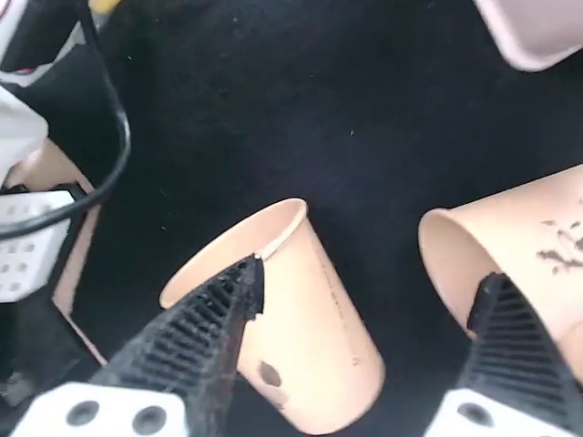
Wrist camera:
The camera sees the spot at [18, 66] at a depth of 20.0 cm.
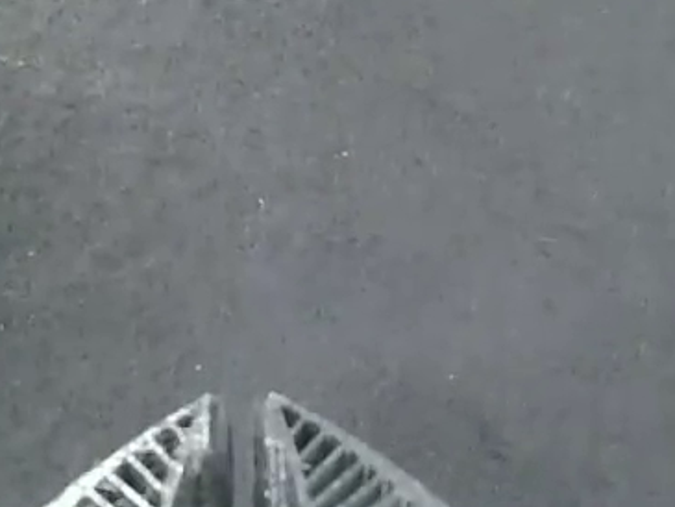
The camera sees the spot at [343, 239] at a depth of 19.8 cm.
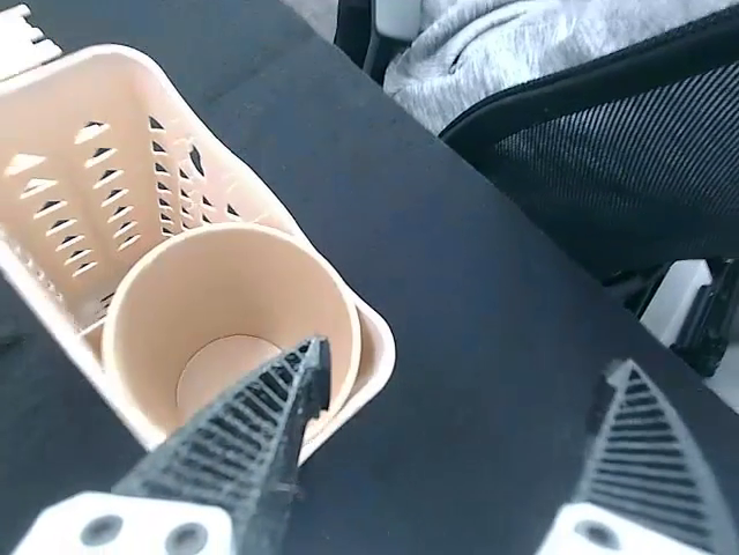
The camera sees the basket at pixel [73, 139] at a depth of 20.9 cm.
